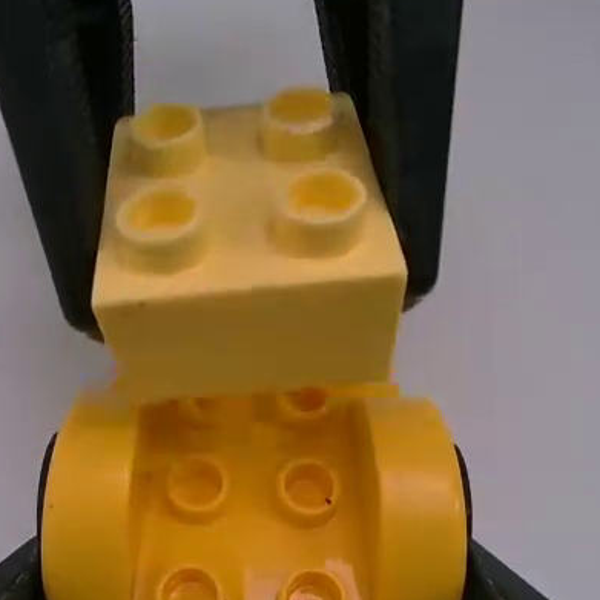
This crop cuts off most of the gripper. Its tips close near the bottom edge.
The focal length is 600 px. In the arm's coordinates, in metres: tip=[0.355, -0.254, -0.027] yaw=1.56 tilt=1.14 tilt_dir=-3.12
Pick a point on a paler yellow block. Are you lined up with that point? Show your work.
Paler yellow block: pixel (249, 275)
Spot straight below the gripper: (243, 571)
Gap right in the image ~ 0.005 m
Gap up in the image ~ 0.014 m
Image right, in the arm's axes = (cos(yaw), sin(yaw)) = (cos(1.56), sin(1.56)) = (0.011, 1.000)
Image up, in the arm's axes = (-sin(yaw), cos(yaw)) = (-1.000, 0.011)
Move = gap right * image right + gap up * image up = 0.005 * (0.011, 1.000) + 0.014 * (-1.000, 0.011) = (-0.014, 0.005) m
Goal = tip + move = (0.355, -0.254) + (-0.014, 0.005) = (0.341, -0.249) m
Length of the move = sqrt((-0.014)**2 + 0.005**2) = 0.015 m
Lined up (within 0.02 m)? 0.015 < 0.02, so yes
